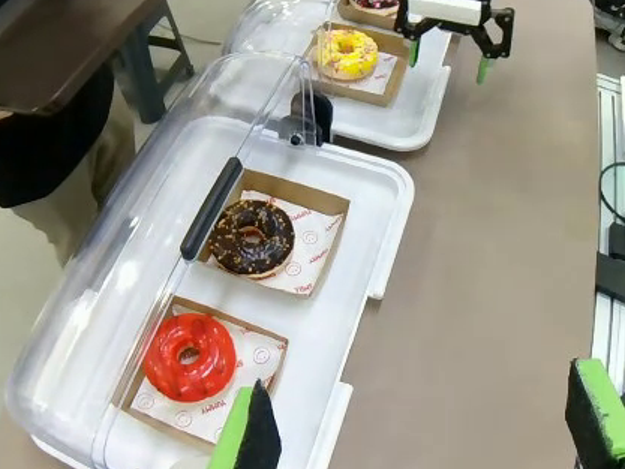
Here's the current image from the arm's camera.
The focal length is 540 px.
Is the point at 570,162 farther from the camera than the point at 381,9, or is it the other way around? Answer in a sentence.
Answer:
Of the pair the point at 570,162 and the point at 381,9, the one farther out is the point at 381,9.
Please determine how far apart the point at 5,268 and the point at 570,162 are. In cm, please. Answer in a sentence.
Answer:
As the crow flies, the point at 5,268 to the point at 570,162 is 165.6 cm.
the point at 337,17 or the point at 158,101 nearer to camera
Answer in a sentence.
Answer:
Between the point at 337,17 and the point at 158,101, the one closer to the camera is the point at 337,17.
